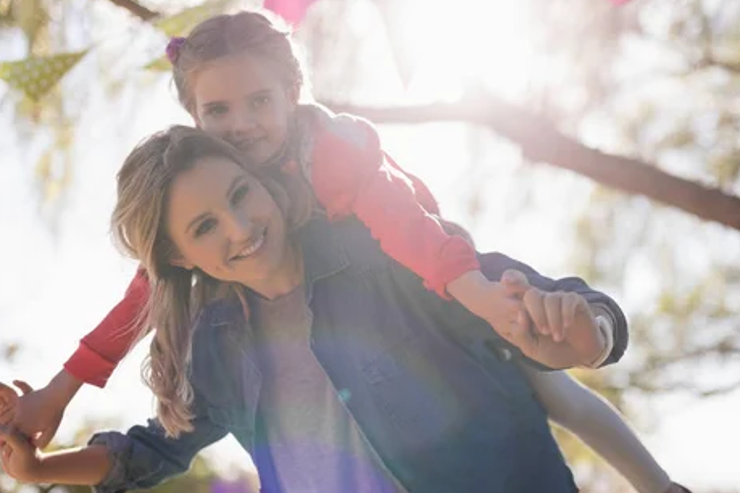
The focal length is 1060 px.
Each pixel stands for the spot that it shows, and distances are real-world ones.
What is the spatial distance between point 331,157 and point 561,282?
402 mm

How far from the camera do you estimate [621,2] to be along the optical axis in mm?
2639

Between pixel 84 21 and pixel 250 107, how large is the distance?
1728 mm

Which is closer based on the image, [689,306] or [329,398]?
[329,398]

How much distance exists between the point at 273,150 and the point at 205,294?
301mm

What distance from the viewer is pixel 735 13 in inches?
159

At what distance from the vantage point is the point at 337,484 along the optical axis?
5.68ft

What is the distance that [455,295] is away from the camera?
1448 mm

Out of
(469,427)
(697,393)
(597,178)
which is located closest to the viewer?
(469,427)

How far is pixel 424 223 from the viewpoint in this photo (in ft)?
4.91

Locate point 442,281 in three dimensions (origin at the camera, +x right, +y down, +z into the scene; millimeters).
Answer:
(100, 48, 1457)

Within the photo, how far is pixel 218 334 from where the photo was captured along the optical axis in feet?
6.04

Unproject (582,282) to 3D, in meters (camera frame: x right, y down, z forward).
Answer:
(0.30, 0.05, 1.47)

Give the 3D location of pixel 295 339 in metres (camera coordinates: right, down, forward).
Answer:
(-0.13, 0.16, 1.79)

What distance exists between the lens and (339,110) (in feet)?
10.2

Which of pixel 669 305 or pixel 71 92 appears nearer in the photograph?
pixel 71 92

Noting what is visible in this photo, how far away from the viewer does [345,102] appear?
316 cm

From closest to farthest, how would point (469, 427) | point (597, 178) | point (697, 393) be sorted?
point (469, 427)
point (597, 178)
point (697, 393)

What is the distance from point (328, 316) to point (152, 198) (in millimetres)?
339

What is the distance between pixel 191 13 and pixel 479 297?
1.52 meters

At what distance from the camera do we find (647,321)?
13.3 ft

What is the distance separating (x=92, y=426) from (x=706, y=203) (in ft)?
19.4

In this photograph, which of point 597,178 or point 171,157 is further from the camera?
point 597,178
